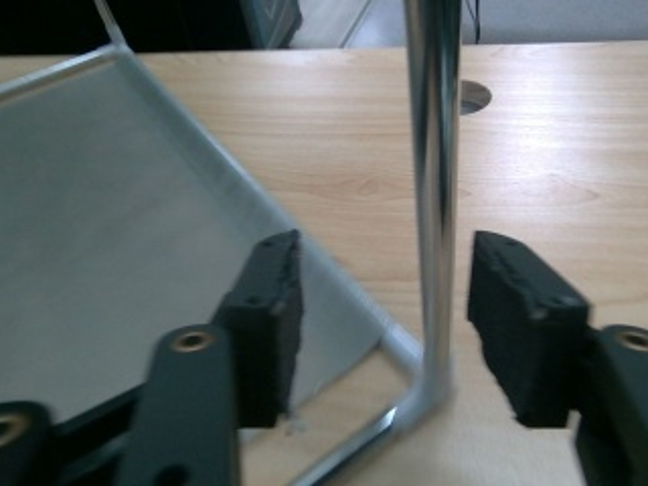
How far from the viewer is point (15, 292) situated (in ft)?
0.82

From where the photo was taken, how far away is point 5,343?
0.23 meters

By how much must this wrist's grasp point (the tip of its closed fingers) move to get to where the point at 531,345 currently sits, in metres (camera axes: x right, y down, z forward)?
(0.018, 0.010, -0.042)

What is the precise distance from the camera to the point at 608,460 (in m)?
0.06

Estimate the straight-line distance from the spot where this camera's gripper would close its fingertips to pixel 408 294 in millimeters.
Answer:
97

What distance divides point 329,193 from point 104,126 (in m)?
0.22

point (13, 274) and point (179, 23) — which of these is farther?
point (179, 23)

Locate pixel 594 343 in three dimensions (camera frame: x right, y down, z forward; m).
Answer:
(0.043, 0.016, 0.067)

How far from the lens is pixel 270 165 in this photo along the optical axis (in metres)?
0.29

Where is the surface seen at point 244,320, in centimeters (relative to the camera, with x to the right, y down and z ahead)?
(-1.3, 1.3, 7.4)

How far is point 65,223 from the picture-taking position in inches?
11.24

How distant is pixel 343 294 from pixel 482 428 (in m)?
0.08

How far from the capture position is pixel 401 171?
10.43 inches

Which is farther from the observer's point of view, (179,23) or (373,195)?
(179,23)

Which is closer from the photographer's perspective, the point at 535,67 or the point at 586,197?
the point at 586,197

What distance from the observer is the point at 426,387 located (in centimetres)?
16.4

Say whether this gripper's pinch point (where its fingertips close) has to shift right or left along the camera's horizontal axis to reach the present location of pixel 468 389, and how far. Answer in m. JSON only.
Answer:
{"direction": "right", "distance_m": 0.041}

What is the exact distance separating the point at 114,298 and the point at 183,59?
28.9 centimetres

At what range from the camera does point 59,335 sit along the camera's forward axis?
22.4 cm

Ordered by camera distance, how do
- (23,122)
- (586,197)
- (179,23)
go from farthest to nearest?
(179,23)
(23,122)
(586,197)

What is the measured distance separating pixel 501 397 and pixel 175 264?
17.4 cm

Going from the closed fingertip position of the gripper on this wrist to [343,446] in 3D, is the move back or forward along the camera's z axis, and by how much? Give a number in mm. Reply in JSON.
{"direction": "forward", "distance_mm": 51}

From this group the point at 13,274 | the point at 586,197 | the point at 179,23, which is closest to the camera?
the point at 586,197

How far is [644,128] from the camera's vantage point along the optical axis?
254mm

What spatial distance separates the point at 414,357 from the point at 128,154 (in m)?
0.26

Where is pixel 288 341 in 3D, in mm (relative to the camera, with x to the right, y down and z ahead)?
(-6, 18, 82)

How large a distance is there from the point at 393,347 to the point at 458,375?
2.9cm
